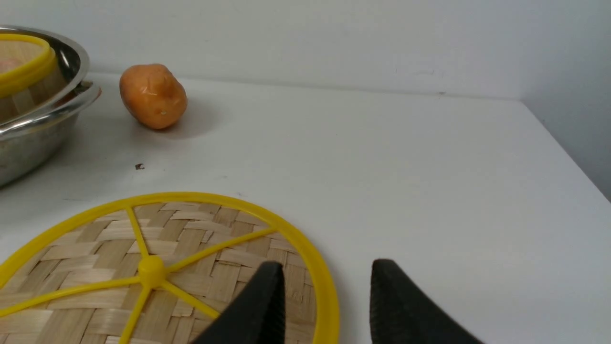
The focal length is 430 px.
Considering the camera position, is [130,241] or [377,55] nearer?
[130,241]

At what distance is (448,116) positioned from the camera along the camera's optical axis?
0.520m

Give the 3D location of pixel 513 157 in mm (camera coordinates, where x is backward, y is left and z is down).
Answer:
(-451, -207, -23)

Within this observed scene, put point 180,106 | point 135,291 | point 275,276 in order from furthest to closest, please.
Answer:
point 180,106 > point 135,291 > point 275,276

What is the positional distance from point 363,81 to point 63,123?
1.142 feet

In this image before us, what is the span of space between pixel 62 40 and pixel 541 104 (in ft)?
1.863

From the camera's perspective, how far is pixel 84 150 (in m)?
0.420

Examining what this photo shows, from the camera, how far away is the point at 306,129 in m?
0.476

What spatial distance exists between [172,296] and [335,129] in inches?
11.15

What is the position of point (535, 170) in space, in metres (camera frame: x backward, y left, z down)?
(-0.435, -0.221, -0.010)

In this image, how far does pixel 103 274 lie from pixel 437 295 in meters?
0.216

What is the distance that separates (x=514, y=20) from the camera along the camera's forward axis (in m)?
0.505

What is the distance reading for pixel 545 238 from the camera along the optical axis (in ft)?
1.159

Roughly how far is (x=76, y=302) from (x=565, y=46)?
564mm

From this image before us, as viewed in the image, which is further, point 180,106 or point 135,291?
point 180,106

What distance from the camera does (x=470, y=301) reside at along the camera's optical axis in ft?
0.976

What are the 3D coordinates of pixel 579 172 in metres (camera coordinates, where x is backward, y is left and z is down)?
(-0.435, -0.265, -0.008)

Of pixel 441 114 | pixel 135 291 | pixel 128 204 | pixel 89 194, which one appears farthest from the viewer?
pixel 441 114

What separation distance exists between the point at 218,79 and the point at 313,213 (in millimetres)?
290

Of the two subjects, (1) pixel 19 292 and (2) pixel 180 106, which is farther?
(2) pixel 180 106

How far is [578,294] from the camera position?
30.8cm

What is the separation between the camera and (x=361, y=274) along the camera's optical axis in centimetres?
31.3

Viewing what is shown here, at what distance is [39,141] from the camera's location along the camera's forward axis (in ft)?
1.150
